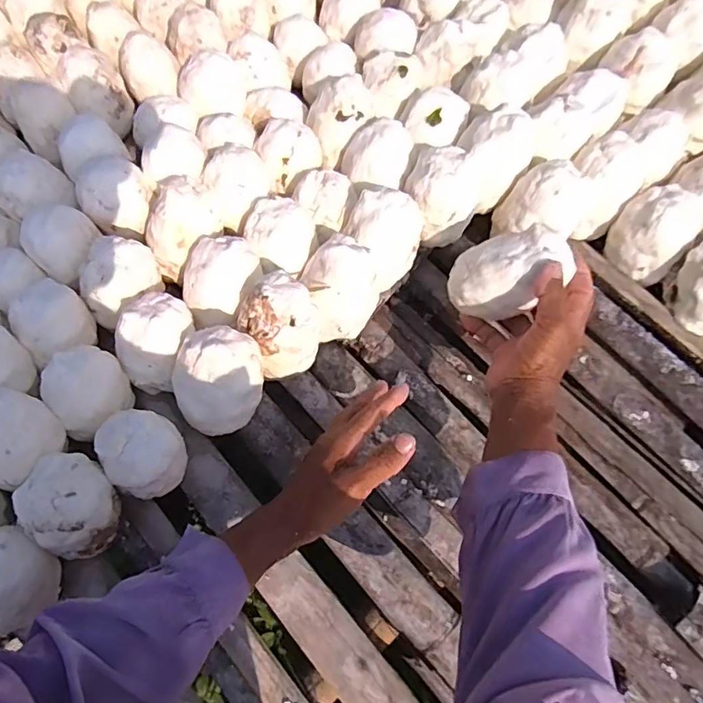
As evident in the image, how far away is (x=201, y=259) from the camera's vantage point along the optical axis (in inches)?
19.42

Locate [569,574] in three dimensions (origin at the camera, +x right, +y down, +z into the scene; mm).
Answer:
(136, 146, 356)

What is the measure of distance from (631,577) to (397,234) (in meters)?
0.408

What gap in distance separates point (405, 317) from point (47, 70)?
0.522 m

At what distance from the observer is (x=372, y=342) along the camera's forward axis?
59.8cm

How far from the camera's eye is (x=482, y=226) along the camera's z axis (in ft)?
2.132

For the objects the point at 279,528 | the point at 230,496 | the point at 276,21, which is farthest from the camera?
the point at 276,21

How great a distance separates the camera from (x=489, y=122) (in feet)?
1.944

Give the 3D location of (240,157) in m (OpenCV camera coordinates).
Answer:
(-0.122, -0.203, 0.535)

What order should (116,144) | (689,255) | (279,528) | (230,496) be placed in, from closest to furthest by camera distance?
(279,528) → (230,496) → (116,144) → (689,255)

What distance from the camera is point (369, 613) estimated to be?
501 millimetres

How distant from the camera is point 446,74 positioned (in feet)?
2.177

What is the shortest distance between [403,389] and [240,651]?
0.284m

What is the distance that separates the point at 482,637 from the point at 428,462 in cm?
20.9

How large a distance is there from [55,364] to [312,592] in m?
0.317

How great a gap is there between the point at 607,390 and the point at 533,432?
0.662ft

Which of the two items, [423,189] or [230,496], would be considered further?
[423,189]

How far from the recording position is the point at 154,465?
0.410 m

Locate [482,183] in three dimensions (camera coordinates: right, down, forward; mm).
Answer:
(131, -178, 596)

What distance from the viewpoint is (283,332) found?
18.66 inches

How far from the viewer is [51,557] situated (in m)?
0.402

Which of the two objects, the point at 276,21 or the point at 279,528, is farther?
the point at 276,21

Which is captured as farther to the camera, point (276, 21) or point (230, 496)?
point (276, 21)
